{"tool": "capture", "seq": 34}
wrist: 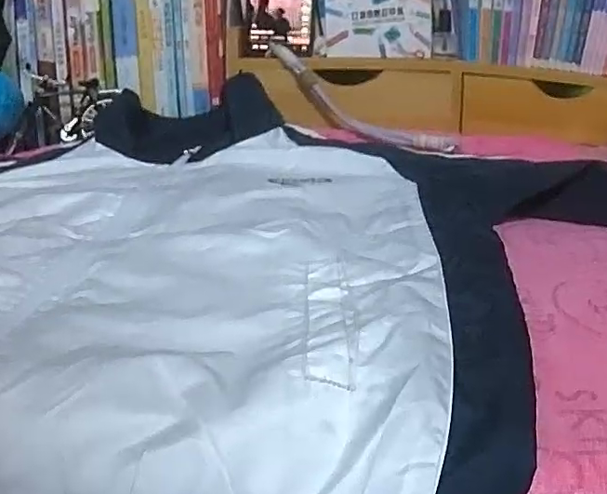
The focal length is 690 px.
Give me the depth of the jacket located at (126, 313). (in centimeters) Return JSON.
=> {"value_cm": 29.2}
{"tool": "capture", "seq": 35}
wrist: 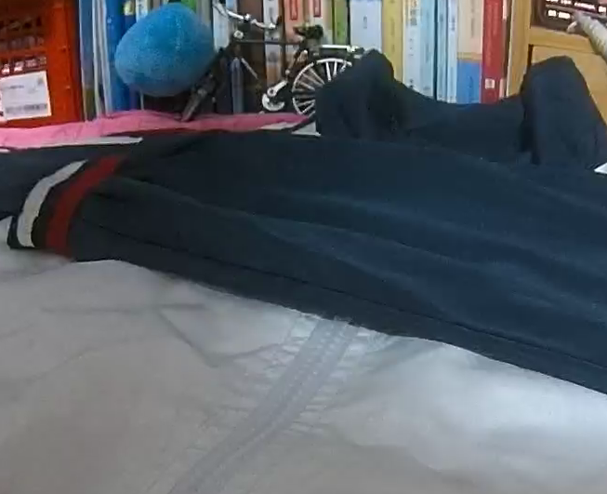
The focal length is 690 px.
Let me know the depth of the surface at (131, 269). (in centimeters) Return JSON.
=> {"value_cm": 26.7}
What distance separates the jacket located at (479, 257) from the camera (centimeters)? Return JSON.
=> {"value_cm": 26.0}
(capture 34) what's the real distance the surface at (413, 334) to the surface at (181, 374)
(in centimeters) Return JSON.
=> {"value_cm": 9.0}
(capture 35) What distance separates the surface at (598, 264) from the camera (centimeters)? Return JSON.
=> {"value_cm": 25.4}
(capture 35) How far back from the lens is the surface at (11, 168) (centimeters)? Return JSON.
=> {"value_cm": 41.1}
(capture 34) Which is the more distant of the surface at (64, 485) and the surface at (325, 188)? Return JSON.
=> {"value": "surface at (325, 188)"}
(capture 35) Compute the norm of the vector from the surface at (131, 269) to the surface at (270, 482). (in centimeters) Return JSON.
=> {"value_cm": 13.1}
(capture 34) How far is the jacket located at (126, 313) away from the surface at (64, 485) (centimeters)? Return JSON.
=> {"value_cm": 10.3}
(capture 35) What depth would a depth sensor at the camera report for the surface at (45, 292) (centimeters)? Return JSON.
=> {"value_cm": 25.4}
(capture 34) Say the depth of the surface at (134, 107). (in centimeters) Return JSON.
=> {"value_cm": 67.3}
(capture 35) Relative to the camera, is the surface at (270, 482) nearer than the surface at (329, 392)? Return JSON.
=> {"value": true}
